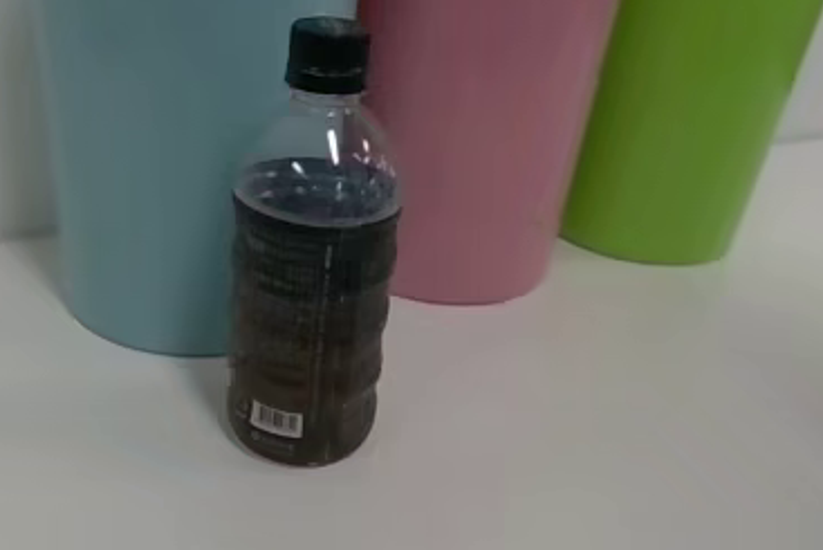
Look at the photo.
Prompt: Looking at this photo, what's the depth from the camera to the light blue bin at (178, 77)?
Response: ~38.1 cm.

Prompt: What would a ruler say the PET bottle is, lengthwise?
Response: ~18.6 cm.

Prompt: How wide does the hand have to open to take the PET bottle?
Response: ~6.4 cm.

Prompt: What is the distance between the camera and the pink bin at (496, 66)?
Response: ~45.0 cm.

